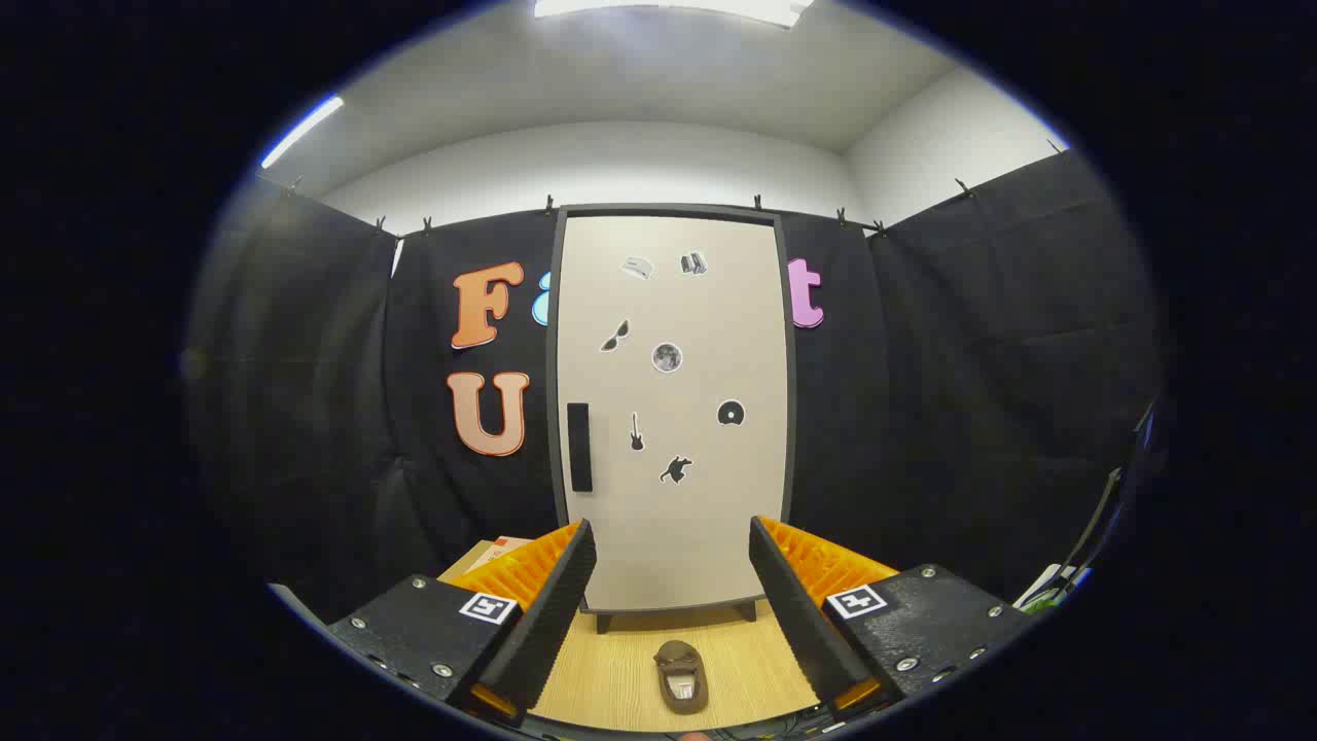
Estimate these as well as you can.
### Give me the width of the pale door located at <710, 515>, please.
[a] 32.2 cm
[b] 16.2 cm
[a]

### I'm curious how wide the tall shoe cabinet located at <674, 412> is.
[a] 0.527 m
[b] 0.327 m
[b]

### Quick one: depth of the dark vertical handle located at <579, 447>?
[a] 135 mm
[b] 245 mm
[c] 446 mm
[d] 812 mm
[c]

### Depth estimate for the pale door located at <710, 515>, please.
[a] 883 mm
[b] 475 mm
[b]

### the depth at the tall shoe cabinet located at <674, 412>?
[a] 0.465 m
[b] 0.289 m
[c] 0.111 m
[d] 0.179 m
[a]

